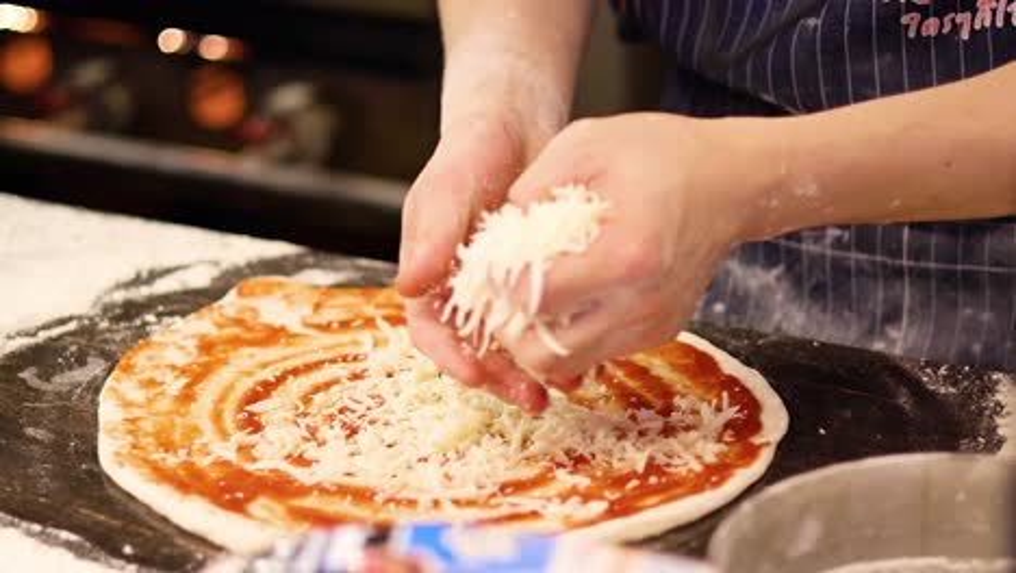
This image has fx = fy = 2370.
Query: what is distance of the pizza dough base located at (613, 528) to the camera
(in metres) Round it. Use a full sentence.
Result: Along the camera's viewing axis, the pizza dough base located at (613, 528) is 1.09 m out.
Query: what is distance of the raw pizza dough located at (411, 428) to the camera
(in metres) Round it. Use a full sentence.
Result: Along the camera's viewing axis, the raw pizza dough located at (411, 428) is 1.18 m out.
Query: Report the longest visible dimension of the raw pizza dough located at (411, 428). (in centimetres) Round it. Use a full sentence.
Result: The span of the raw pizza dough located at (411, 428) along its longest direction is 33 cm.
